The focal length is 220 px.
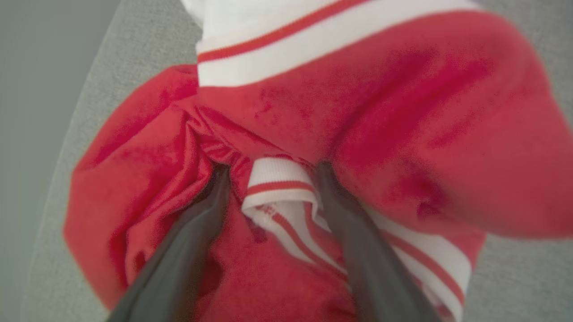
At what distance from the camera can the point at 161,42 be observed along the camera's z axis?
142 mm

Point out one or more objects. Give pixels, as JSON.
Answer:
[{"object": "garment", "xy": [403, 111]}]

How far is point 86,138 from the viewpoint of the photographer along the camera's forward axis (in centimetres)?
14.3

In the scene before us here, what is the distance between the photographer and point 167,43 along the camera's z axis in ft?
0.461

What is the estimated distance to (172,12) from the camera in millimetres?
144

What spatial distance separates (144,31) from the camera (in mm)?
148
